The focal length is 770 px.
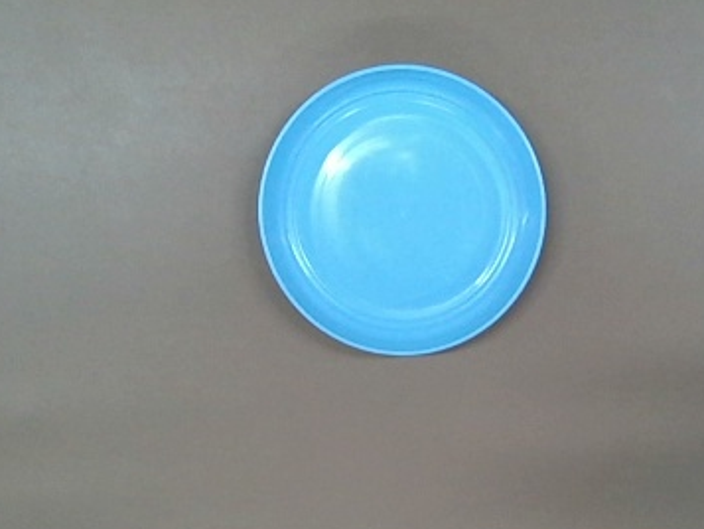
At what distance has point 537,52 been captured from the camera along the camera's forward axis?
1.754 feet

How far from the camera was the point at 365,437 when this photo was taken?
563mm

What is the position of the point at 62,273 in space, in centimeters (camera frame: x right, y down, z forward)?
(-20.9, 0.8, 57.5)

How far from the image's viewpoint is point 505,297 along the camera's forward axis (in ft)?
1.734

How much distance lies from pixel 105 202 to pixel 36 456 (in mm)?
201

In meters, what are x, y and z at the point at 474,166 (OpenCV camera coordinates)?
(0.086, -0.067, 0.534)

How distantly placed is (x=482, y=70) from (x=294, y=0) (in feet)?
0.449

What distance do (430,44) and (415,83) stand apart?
0.033m

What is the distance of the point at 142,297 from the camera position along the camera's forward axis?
57.1 centimetres

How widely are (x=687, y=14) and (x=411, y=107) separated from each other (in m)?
0.201

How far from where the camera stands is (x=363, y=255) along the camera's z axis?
0.545 m

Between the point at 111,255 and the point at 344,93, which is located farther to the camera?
the point at 111,255

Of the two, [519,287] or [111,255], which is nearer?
[519,287]

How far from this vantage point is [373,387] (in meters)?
0.560

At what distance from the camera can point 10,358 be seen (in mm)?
583

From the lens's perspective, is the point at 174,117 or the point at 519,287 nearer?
the point at 519,287

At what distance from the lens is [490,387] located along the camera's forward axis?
552mm

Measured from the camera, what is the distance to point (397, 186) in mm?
541

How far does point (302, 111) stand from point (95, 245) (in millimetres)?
181

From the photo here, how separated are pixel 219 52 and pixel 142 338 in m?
0.211

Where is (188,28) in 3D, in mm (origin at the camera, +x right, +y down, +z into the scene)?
(-111, -161, 555)
